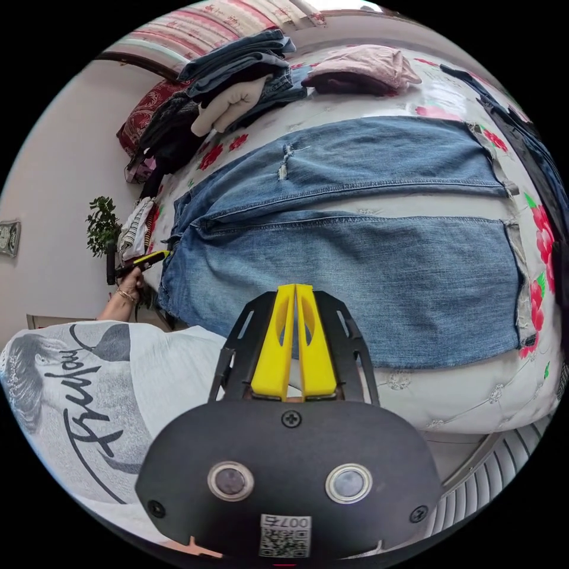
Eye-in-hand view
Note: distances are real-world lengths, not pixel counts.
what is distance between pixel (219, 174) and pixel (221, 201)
184 mm
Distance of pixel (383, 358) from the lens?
207 mm
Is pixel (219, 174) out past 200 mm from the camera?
Yep
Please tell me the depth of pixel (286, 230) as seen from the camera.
315 mm
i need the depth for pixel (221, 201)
401 mm
